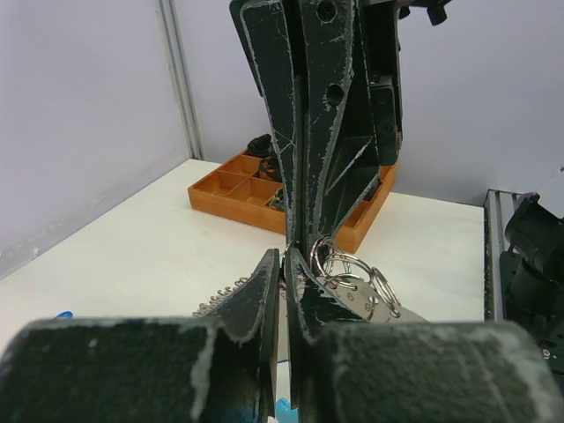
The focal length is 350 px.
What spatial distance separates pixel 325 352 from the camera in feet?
0.110

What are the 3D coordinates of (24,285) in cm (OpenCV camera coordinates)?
(-41.7, 11.9, 53.8)

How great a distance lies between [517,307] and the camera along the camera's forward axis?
0.437 meters

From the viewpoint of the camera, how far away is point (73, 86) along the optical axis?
631 millimetres

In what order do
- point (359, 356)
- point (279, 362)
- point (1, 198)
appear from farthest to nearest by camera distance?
point (1, 198) > point (279, 362) > point (359, 356)

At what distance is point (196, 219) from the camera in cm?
67.3

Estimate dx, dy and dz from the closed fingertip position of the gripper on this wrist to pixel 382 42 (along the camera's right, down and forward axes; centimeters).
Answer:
(4.8, -9.9, 1.4)

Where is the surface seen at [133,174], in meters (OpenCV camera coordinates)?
(-0.358, -0.086, 0.798)

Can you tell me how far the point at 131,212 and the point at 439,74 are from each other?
660mm

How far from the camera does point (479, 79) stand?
0.612 m

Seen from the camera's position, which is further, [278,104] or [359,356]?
[278,104]

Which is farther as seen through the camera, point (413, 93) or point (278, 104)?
point (413, 93)

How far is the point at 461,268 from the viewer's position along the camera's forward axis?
52.2cm

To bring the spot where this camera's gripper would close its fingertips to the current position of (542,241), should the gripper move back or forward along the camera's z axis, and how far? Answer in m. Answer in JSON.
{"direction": "forward", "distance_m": 0.223}

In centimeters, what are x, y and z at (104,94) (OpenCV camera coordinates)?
(-37.1, -23.6, 69.1)

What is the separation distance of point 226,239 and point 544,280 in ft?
1.524

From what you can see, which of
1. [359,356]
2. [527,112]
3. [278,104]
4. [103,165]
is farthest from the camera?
[103,165]

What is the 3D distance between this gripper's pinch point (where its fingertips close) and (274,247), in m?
0.443

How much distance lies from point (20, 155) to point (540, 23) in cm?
87.6

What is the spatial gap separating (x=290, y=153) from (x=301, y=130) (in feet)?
0.038

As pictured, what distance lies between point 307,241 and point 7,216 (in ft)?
2.090

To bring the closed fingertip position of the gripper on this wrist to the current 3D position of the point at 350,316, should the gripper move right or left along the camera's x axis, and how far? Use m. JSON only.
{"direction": "right", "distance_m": 0.017}

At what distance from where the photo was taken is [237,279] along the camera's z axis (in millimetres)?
527

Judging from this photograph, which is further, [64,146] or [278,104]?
[64,146]

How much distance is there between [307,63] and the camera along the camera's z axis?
147 mm

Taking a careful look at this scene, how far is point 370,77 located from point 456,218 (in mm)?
540

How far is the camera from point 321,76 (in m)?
0.147
